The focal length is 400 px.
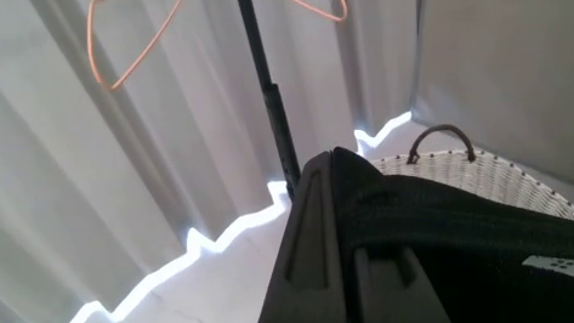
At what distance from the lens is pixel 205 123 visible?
1211 millimetres

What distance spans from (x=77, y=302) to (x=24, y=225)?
33.3cm

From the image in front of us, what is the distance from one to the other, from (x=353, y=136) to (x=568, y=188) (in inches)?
30.09

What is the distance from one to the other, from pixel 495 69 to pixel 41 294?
1629mm

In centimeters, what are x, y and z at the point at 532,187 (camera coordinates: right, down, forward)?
(49.6, 5.3, 77.5)

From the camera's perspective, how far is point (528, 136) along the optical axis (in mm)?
1356

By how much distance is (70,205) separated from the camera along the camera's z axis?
3.604ft

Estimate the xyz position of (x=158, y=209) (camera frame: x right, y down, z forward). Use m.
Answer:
(-0.404, 0.153, 1.252)

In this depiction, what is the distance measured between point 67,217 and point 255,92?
65.4 cm

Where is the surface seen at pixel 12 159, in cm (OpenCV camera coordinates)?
(-66.8, -0.3, 97.7)

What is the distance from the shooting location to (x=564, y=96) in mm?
1205

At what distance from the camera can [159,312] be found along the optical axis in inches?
48.55

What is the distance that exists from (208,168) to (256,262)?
35.4 cm

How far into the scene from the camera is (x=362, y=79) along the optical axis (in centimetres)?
149.6

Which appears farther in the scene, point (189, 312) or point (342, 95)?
point (342, 95)

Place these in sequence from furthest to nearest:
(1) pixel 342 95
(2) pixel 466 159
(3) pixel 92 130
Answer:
(1) pixel 342 95, (3) pixel 92 130, (2) pixel 466 159

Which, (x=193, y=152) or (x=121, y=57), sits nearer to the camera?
(x=121, y=57)

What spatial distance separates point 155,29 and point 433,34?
3.373 feet

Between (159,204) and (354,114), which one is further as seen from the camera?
(354,114)

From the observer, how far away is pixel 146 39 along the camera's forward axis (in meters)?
1.027

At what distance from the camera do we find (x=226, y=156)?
130.1 cm

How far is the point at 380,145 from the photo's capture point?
65.66 inches

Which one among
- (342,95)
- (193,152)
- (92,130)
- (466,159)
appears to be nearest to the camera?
(466,159)
